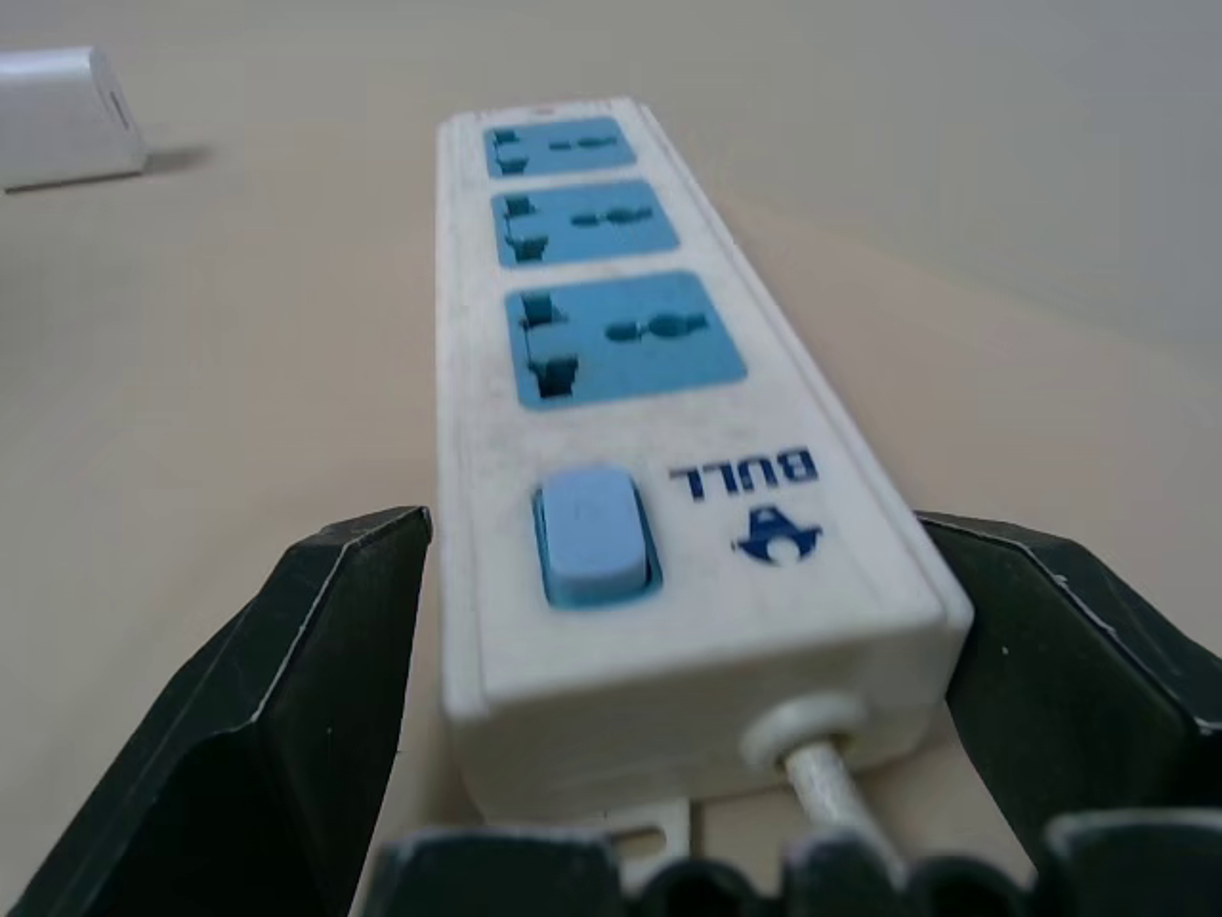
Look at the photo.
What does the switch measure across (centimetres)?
1.1 centimetres
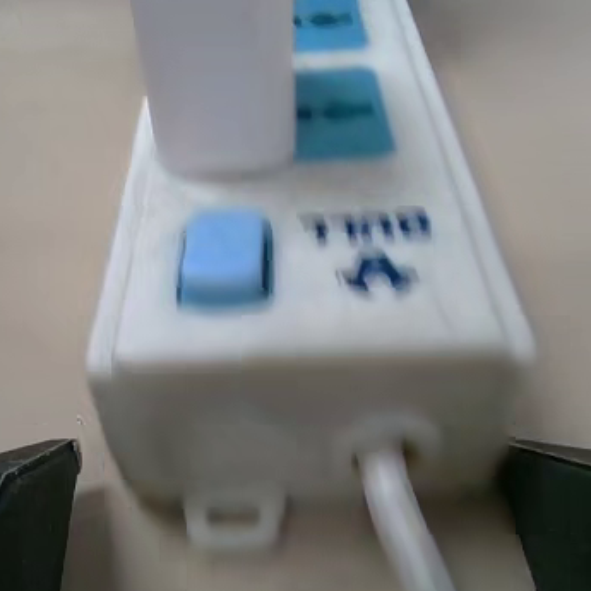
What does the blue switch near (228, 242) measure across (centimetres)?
1.2 centimetres
